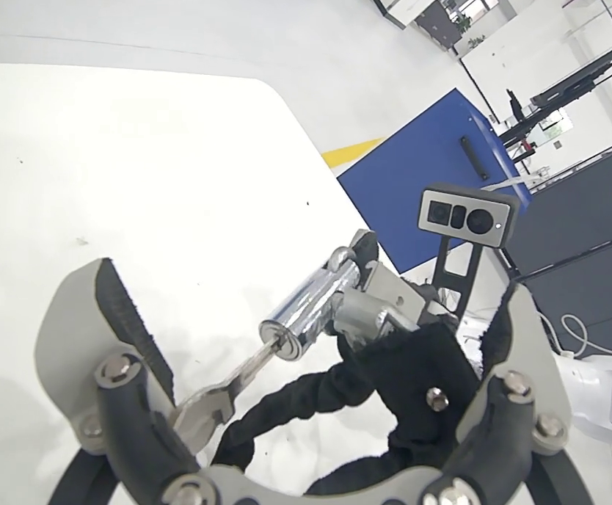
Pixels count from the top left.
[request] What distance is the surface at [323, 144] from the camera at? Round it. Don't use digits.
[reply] seven feet
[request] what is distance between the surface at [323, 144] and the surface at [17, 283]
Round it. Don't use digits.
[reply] seven feet
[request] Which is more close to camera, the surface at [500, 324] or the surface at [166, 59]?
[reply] the surface at [500, 324]
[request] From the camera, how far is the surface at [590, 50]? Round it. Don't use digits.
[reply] fifteen feet
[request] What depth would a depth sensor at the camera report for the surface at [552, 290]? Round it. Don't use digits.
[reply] twelve feet
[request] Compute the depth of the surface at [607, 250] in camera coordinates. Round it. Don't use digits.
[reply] eleven feet
